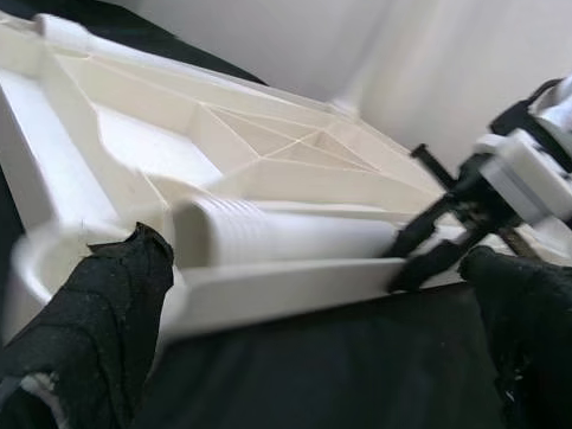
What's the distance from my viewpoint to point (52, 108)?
11.7 in
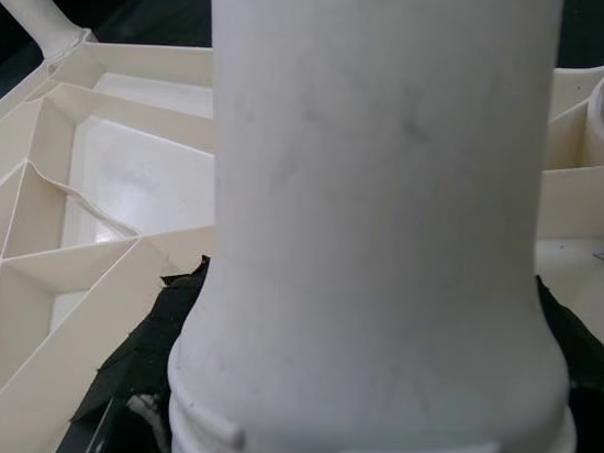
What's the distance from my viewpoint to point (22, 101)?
16.2 in
